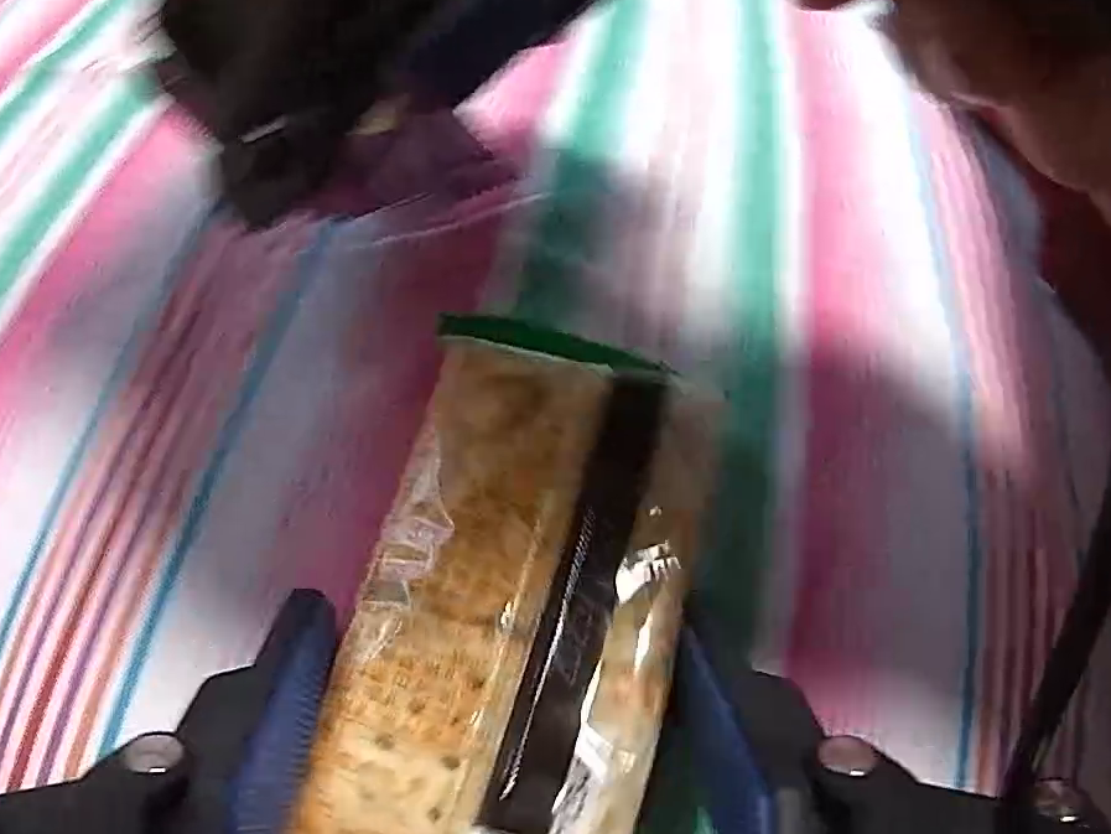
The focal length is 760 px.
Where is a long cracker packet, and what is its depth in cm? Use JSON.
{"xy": [462, 820], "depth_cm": 9.2}
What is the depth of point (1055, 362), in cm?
16.7
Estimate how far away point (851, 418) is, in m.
0.157
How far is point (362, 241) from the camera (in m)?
0.177
